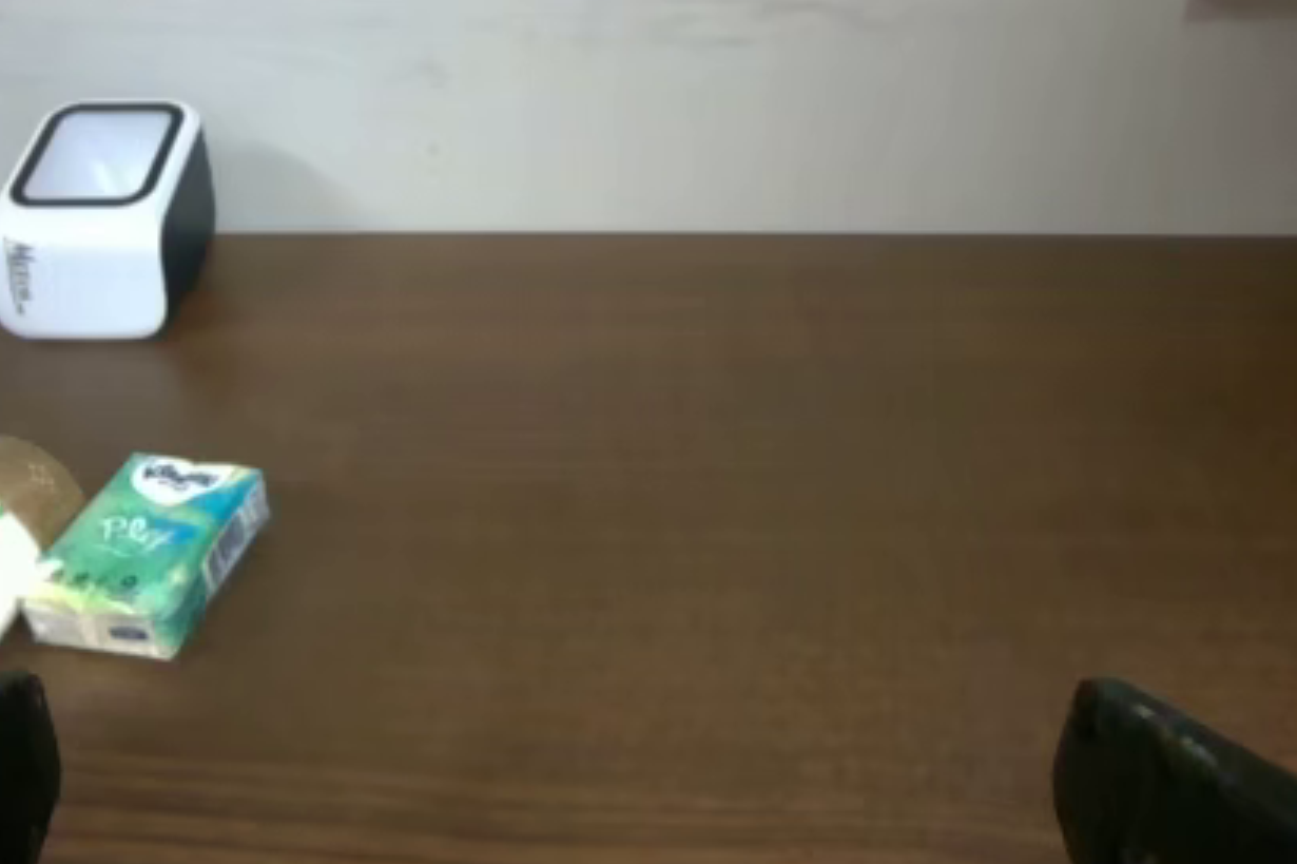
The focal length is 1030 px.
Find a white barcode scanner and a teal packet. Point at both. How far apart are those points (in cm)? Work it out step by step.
White barcode scanner: pixel (99, 226), depth ≈ 49.4 cm
Teal packet: pixel (134, 571), depth ≈ 32.4 cm
Offset in the image plane ≈ 15.6 cm
Depth offset = 49.4 - 32.4 = 17.0 cm
Distance = sqrt(offset in the image plane^2 + depth offset^2) = sqrt(15.6^2 + 17.0^2) = 23.1 cm
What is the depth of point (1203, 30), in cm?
55.5
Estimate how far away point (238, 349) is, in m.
0.508
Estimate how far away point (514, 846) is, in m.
0.269
